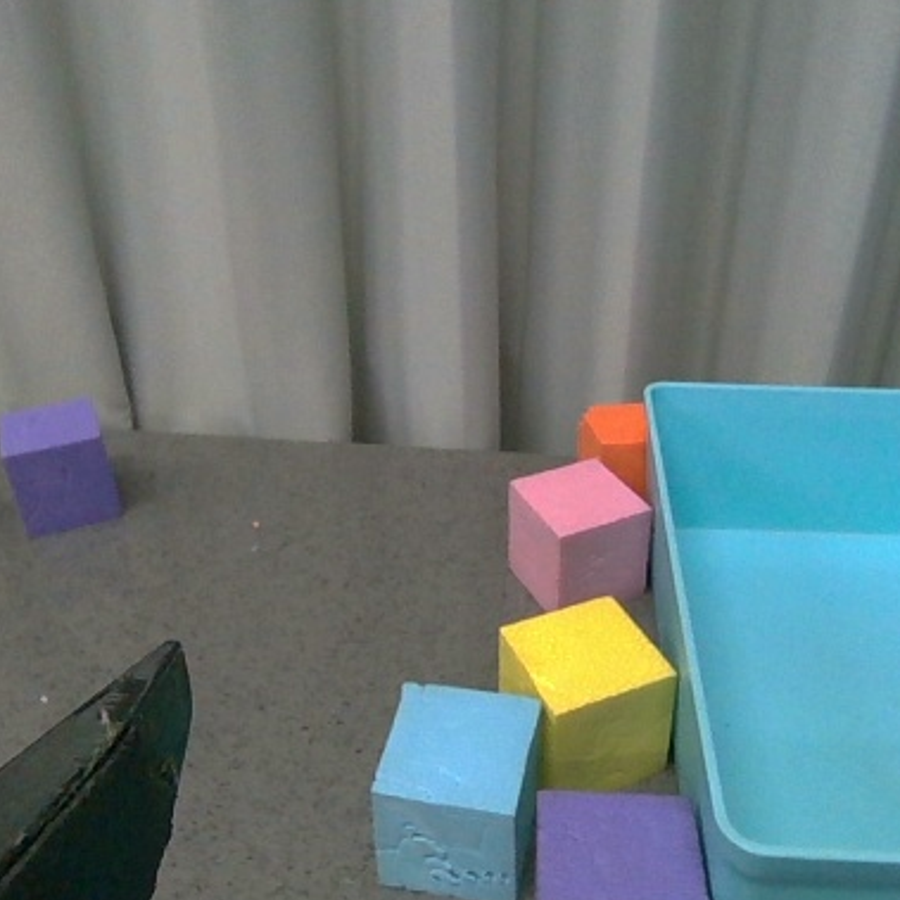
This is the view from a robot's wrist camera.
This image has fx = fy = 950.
> Could you tell me the side and height adjustment to line the gripper up with the smooth blue block at [457, 782]?
0.018 metres to the left, 0.225 metres down
> Tell me whether the jaws would still fall short of the smooth blue block at [457, 782] once pushed 0.07 metres along their axis. True or false?
True
